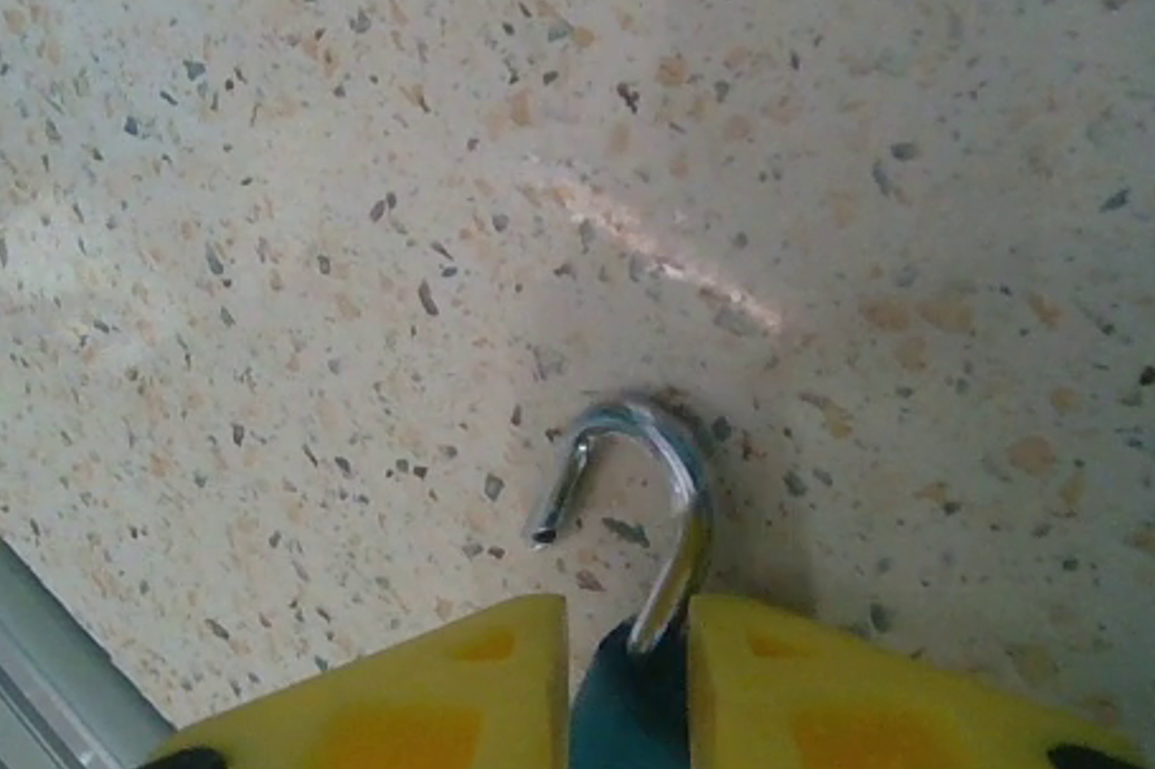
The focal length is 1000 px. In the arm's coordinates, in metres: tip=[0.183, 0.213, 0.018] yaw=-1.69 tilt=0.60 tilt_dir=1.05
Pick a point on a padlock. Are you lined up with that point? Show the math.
Padlock: pixel (691, 503)
Spot straight below the gripper: (659, 612)
Offset right in the picture ≈ 0.002 m
Offset up in the picture ≈ 0.010 m
Picture right, in the arm's axes = (cos(yaw), sin(yaw)) = (cos(-1.69), sin(-1.69)) = (-0.119, -0.993)
Picture up, in the arm's axes = (-sin(yaw), cos(yaw)) = (0.993, -0.119)
Move = offset right * picture right + offset up * picture up = 0.002 * (-0.119, -0.993) + 0.010 * (0.993, -0.119) = (0.010, -0.003) m
New position = tip + move = (0.183, 0.213) + (0.010, -0.003) = (0.193, 0.210) m
Distance to move = sqrt(0.010^2 + (-0.003)^2) = 0.010 m
Lined up (within 0.02 m)? 0.010 < 0.02, so yes
